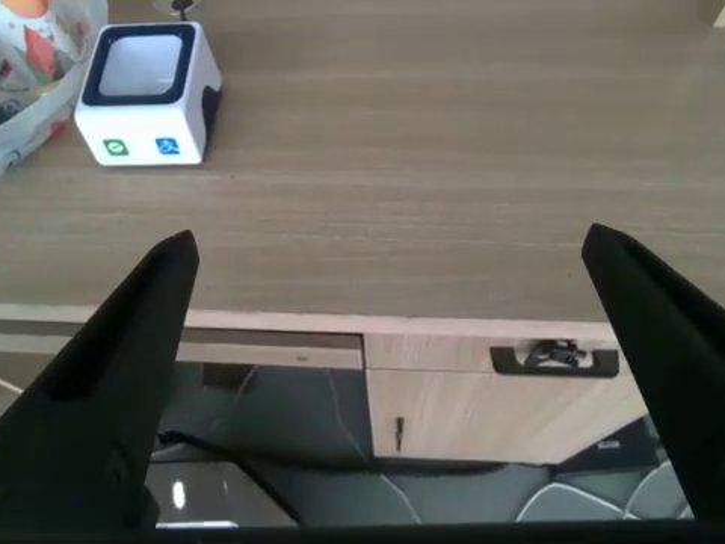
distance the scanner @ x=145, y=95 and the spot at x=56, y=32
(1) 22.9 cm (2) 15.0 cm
2

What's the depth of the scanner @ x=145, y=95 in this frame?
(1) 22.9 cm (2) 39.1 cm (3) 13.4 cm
2

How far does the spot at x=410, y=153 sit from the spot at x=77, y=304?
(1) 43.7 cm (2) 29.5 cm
2

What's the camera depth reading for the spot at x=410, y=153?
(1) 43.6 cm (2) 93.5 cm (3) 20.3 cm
1

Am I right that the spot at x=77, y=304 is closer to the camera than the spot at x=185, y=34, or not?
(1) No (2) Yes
2

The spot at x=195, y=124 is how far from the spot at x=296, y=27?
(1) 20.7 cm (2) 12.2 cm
1

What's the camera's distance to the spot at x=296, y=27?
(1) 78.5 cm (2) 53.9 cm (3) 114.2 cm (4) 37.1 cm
2

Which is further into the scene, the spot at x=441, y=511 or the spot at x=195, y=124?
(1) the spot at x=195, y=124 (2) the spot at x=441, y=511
2

